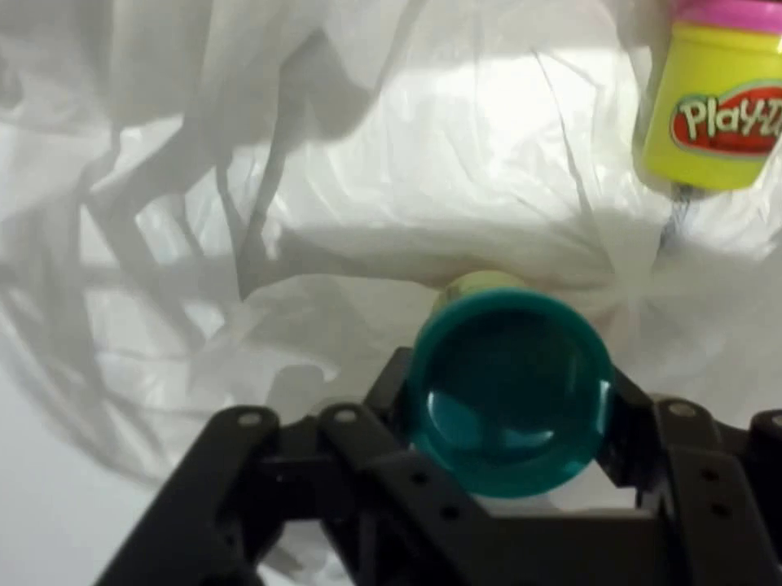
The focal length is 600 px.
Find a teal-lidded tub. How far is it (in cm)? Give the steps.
Location: (511, 370)
Edge pixels: (415, 342), (601, 445)
Size in the image = sqrt((601 - 415)^2 + (445 - 342)^2) = 213 px
Actual size: about 5.0 cm
Depth = focal length * actual size / size in the image = 600 * 5.0 / 213 = 14.1 cm
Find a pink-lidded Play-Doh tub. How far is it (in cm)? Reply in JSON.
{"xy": [735, 101], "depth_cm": 18.1}
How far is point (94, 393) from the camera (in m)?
0.318
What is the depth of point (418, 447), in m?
0.103
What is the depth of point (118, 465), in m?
0.337
